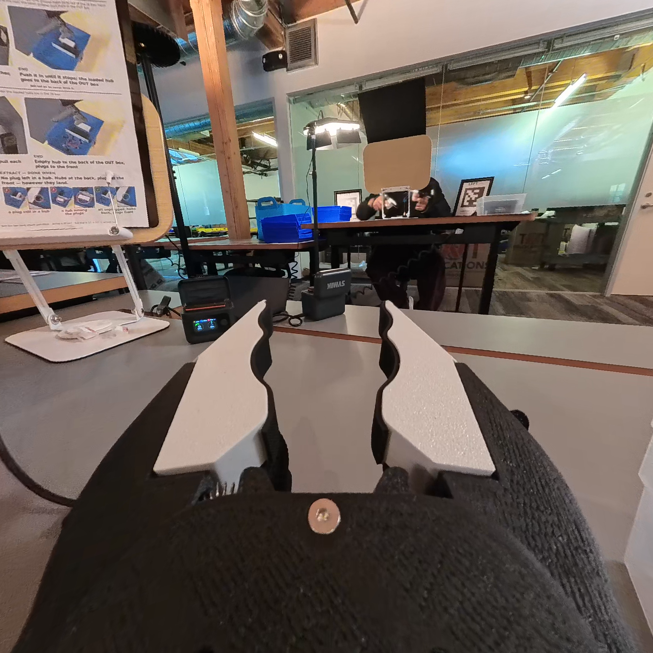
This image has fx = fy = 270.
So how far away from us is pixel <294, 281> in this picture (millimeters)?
It's about 3405 millimeters away.
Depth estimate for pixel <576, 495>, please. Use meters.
I'd say 0.171 meters.
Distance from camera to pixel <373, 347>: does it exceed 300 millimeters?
Yes
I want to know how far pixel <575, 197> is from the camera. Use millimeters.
Maybe 2904 millimeters.
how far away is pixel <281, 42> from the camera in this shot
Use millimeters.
Estimated at 3236 millimeters.
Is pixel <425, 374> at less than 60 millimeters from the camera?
No
